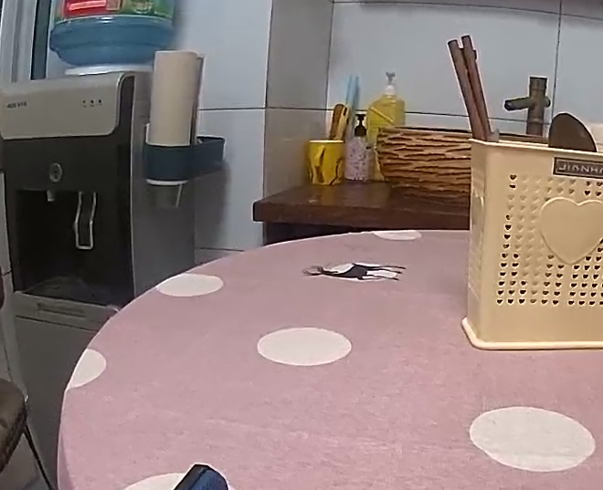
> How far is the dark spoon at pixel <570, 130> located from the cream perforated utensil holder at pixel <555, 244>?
Approx. 9.3 centimetres
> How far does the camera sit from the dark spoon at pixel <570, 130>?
Approx. 38.8 centimetres
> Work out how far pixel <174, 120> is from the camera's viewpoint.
Approx. 95.2 centimetres
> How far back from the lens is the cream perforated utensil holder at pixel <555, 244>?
Approx. 37.3 centimetres
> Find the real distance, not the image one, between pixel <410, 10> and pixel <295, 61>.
Approx. 37.1 centimetres
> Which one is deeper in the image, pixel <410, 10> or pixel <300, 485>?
Pixel <410, 10>
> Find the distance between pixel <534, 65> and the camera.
Approx. 128.7 centimetres
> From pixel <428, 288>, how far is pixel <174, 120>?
Approx. 59.7 centimetres
